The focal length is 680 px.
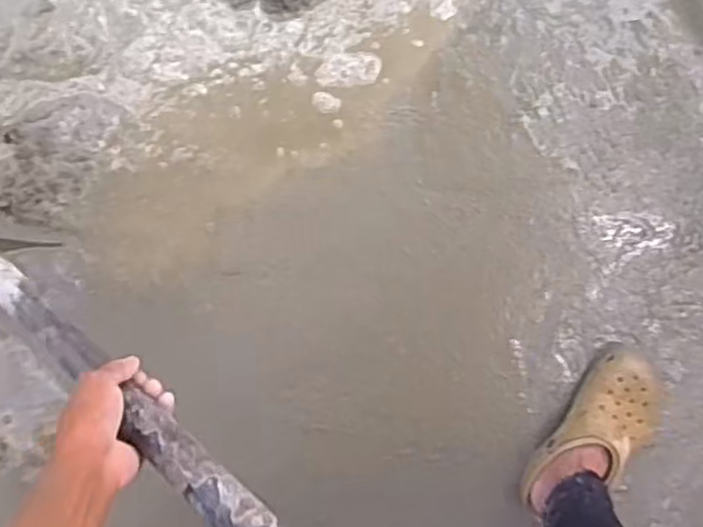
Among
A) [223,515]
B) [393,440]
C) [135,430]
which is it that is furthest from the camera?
[393,440]

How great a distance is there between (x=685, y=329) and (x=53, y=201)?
0.982 metres

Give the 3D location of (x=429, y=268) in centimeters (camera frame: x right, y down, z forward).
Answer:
(12.3, 0.0, 104.1)

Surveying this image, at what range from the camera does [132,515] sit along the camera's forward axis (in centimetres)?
117.6

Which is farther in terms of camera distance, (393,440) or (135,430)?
(393,440)

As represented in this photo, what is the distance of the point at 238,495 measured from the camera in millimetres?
552

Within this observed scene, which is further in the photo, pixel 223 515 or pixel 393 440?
pixel 393 440

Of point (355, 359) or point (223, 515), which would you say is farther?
point (355, 359)

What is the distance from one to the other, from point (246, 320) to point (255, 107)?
32.9 cm

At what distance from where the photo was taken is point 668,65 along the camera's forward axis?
97.2 centimetres

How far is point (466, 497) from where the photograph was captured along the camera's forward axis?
1044 millimetres

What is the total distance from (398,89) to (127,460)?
0.660 metres

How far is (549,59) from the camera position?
994 mm

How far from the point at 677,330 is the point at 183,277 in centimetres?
75.5

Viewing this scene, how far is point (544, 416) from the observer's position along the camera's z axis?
1032 millimetres

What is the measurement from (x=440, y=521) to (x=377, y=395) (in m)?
0.194

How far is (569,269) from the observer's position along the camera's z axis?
1016mm

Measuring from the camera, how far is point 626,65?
0.978 meters

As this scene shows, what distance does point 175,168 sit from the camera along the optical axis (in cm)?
107.8

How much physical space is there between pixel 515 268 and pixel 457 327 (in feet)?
0.411

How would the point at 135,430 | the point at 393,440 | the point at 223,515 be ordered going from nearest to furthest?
the point at 223,515 < the point at 135,430 < the point at 393,440

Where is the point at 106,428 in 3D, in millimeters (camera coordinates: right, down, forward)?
(-188, 122, 584)

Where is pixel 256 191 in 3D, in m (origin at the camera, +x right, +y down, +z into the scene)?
(-0.143, -0.121, 1.073)
